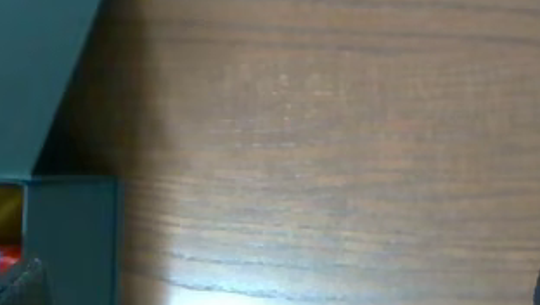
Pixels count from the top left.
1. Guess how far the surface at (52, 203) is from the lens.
Roughly 31.0 cm.
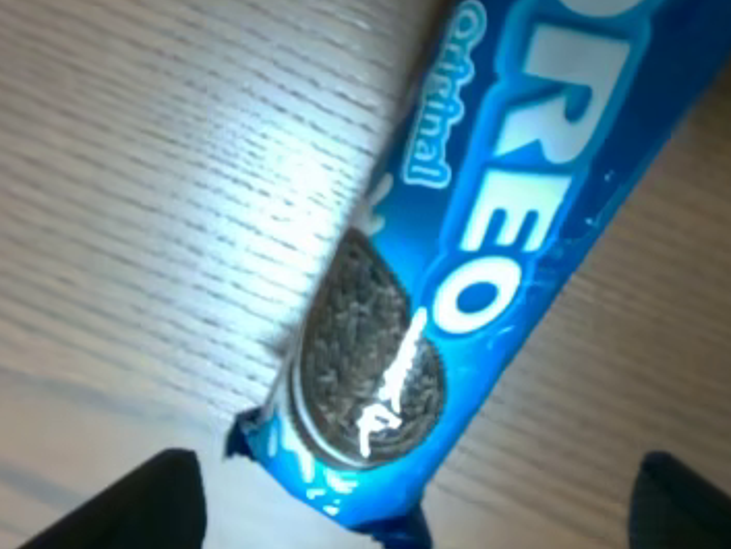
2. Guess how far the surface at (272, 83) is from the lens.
Roughly 14.8 cm.
